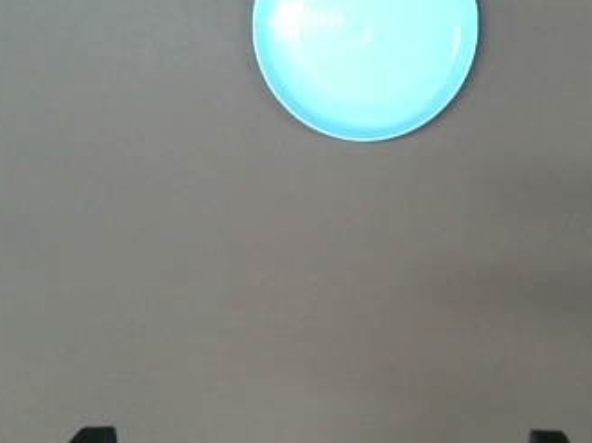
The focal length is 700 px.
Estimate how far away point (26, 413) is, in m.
0.673
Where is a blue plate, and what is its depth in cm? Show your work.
Position in the image: (366, 24)
Endpoints: (253, 26), (478, 26)
Apparent size = 478 - 253 = 225 px
Actual size: about 18.5 cm
Depth = focal length * actual size / apparent size = 700 * 18.5 / 225 = 57.6 cm
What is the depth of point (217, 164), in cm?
61.8
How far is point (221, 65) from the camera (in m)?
0.601
